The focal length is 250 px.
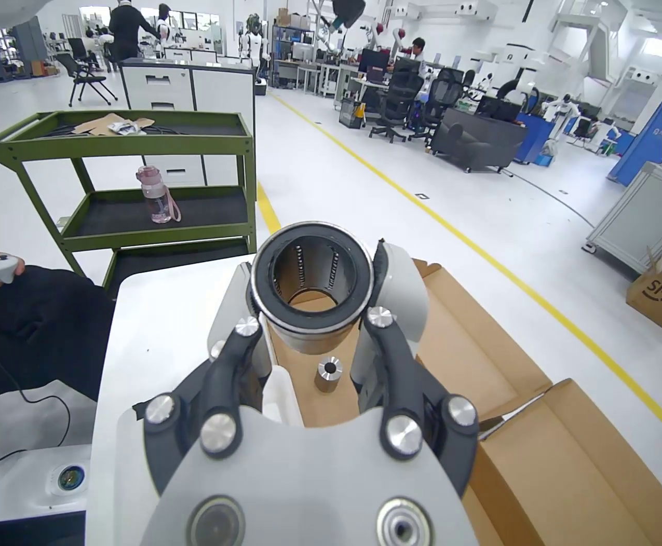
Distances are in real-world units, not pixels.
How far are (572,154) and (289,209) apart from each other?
618.7 centimetres

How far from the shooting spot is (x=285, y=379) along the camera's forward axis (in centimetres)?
31.7

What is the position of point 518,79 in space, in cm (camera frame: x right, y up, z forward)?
(216.2, 221.7, 258.0)

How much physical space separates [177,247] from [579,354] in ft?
6.696

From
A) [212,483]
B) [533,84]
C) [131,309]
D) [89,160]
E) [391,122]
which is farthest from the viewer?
[391,122]

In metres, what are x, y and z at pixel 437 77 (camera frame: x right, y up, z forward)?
(1.542, 2.825, 3.349)

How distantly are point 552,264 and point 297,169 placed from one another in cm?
227.2

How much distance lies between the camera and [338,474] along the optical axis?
0.053 m

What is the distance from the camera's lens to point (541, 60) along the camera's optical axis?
2.492m

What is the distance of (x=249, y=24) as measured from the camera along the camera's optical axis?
4.212 metres

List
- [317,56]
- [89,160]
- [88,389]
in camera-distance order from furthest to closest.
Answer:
[317,56] → [89,160] → [88,389]

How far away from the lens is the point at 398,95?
10.958 ft

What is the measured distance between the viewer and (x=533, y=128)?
3.280m

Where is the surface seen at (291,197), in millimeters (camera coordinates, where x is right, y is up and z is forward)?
(-327, 612, 1970)

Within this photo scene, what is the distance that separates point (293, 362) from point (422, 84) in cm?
421.0

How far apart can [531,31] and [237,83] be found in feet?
19.608

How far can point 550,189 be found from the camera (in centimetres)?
296.9

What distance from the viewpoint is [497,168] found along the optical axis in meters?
3.305

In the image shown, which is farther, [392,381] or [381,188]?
[381,188]

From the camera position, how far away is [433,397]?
7.6cm

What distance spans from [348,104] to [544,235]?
3.257m

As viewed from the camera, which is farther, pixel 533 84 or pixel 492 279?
pixel 533 84
